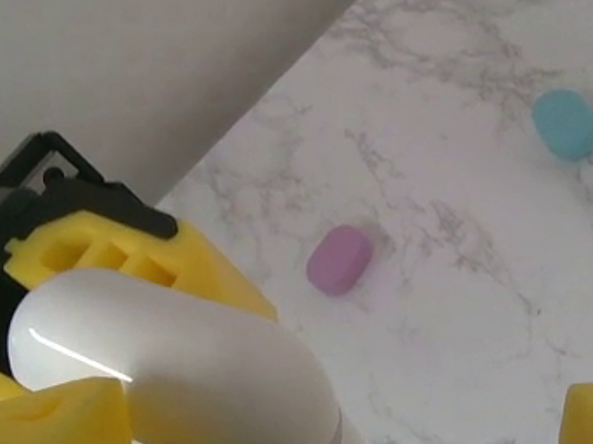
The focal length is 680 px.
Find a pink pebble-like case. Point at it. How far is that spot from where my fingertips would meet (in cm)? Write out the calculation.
Where the fingertips would meet: at (345, 409), depth: about 9.3 cm
Pink pebble-like case: at (339, 258), depth: about 56.3 cm
Ahead = object depth - fingertip depth = 56.3 - 9.3 = 47.0 cm
Right of the fingertips: about -0.3 cm
Down from the fingertips: about 5.3 cm
Distance = sqrt(ahead^2 + right^2 + down^2) = sqrt(47.0^2 + (-0.3)^2 + 5.3^2) = 47.3 cm
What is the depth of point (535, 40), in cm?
62.3
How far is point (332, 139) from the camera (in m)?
0.683
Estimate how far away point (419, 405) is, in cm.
48.6
